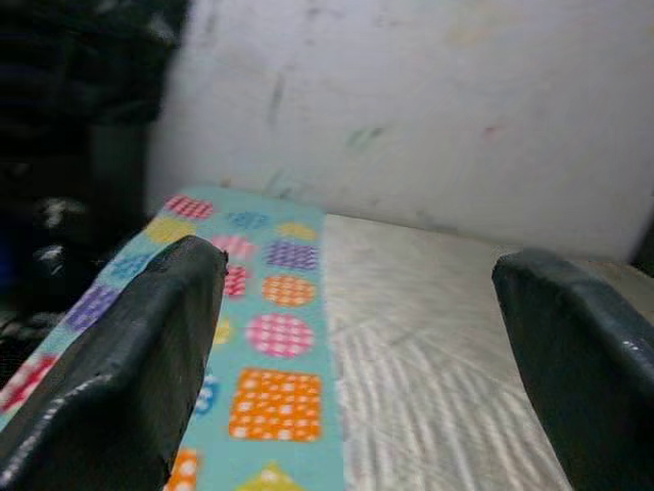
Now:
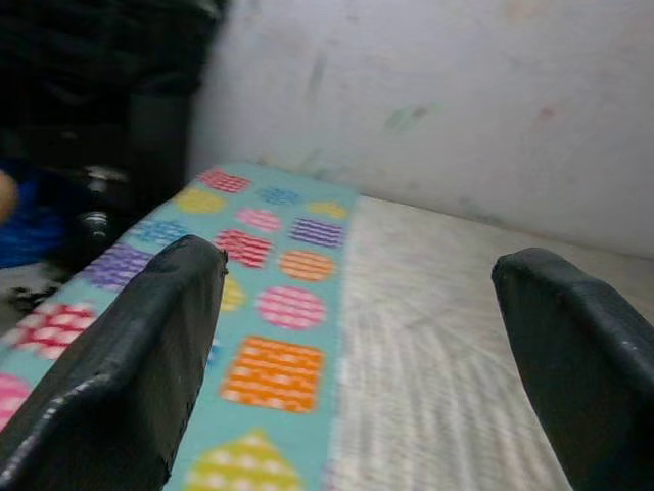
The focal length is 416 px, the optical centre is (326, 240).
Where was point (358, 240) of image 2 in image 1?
[331, 260]
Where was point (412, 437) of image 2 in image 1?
[415, 451]
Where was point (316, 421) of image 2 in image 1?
[326, 448]
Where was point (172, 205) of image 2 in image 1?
[142, 237]
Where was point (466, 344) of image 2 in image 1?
[447, 354]
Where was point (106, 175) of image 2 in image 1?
[64, 209]
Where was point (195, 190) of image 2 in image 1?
[164, 219]
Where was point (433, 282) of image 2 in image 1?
[407, 296]
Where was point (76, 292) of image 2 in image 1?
[59, 340]
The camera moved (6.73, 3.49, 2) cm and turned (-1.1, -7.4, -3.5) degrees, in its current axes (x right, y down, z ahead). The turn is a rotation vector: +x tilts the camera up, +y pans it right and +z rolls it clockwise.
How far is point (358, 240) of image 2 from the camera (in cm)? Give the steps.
Match in image 1: (331, 260)
Lens distortion: small
Without the rotation = (331, 260) rotated by (1.1, 7.4, 3.5) degrees = (384, 254)
Shift in x = 384 - 358 = 26 px
Pixels from centre = 384 - 326 = 58 px
Depth = (focal length * move right - pixels from centre * move ahead) / shift = (416 * 6.73 - 58 * 2) / 26 = (2799.68 - 116) / 26 = 2683.68 / 26 = 103.2 cm
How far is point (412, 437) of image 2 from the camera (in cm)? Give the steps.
Match in image 1: (415, 451)
Lens distortion: small
Without the rotation = (415, 451) rotated by (1.1, 7.4, 3.5) degrees = (459, 455)
Shift in x = 459 - 412 = 47 px
Pixels from centre = 459 - 326 = 133 px
Depth = (focal length * move right - pixels from centre * move ahead) / shift = (416 * 6.73 - 133 * 2) / 47 = (2799.68 - 266) / 47 = 2533.68 / 47 = 53.9 cm
